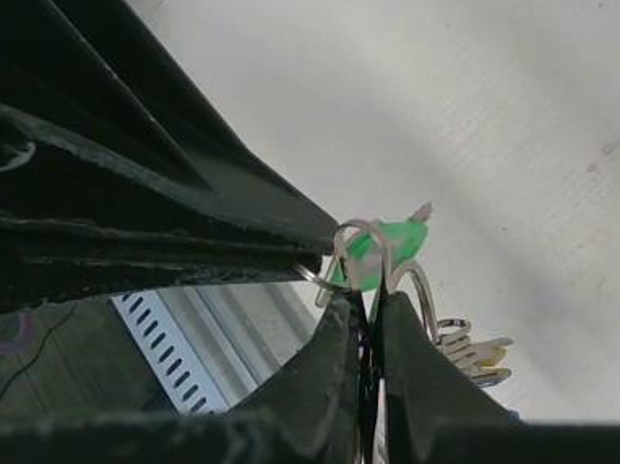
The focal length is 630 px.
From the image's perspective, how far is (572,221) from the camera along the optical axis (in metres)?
0.336

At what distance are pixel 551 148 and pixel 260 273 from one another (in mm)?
261

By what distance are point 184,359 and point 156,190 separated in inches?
14.42

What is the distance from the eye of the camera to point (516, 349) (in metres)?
0.346

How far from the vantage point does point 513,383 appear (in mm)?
346

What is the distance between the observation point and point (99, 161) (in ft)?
0.329

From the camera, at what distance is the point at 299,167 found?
42.0 cm

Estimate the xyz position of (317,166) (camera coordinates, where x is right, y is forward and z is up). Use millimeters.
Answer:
(5, 413, 43)

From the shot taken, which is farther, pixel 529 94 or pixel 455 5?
pixel 455 5

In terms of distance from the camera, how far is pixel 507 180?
0.354m

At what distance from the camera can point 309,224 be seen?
14.0cm

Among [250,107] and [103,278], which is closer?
[103,278]

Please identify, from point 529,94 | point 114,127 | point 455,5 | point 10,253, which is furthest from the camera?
point 455,5

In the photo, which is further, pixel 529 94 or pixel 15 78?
pixel 529 94

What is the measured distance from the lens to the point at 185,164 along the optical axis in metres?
0.127

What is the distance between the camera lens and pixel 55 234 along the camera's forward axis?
0.106 metres

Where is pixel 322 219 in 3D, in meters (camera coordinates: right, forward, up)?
(0.003, 0.147, 0.003)

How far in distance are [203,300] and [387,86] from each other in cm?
19.4

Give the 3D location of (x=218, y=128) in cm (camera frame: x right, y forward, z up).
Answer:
(-2.0, 14.5, 2.3)

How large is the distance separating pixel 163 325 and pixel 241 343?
0.067m

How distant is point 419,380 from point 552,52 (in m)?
0.311

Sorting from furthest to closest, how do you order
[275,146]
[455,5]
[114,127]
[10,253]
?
[275,146] → [455,5] → [114,127] → [10,253]
